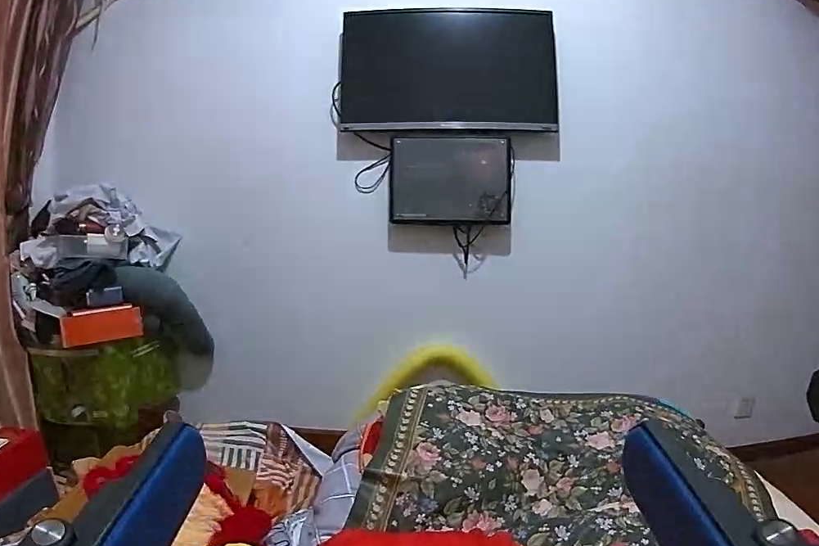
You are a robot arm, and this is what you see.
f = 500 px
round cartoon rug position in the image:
Round cartoon rug not visible.
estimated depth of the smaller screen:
1.57 m.
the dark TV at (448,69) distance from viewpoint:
1.53 m.
